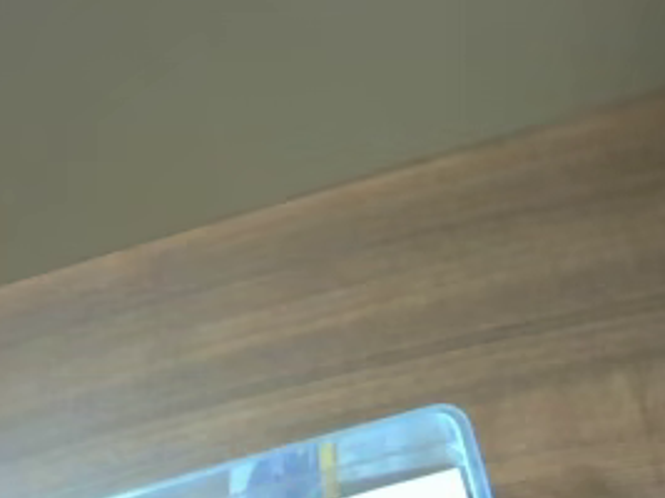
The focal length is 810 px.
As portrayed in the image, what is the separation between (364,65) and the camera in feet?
2.342

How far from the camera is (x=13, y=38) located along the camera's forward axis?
0.685m

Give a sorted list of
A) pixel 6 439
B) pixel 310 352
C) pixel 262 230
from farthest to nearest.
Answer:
pixel 262 230 → pixel 6 439 → pixel 310 352

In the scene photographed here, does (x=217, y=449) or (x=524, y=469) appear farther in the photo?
(x=217, y=449)

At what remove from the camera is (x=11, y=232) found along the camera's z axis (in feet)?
2.759

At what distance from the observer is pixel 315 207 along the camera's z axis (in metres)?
0.798

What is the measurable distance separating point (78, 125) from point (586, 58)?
46.5 centimetres

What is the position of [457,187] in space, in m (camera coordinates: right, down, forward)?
(0.116, -0.057, 0.747)

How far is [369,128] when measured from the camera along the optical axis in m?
0.761

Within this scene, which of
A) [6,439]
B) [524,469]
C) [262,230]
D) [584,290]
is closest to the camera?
[524,469]

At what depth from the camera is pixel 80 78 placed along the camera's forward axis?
28.13 inches

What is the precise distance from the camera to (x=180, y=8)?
2.199 feet

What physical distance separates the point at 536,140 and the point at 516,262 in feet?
0.502

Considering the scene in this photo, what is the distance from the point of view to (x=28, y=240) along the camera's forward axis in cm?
85.0

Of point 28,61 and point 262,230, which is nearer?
point 28,61

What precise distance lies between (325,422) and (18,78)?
40.0 cm

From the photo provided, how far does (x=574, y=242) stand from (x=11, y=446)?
51.7 cm

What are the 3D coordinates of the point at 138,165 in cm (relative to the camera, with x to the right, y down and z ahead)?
(-18.6, -8.0, 78.4)

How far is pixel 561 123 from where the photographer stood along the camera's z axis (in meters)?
0.759

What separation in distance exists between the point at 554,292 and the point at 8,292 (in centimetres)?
58.0

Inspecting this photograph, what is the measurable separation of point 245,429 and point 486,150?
1.131ft

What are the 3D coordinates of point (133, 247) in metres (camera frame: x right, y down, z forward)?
(-0.208, -0.001, 0.858)
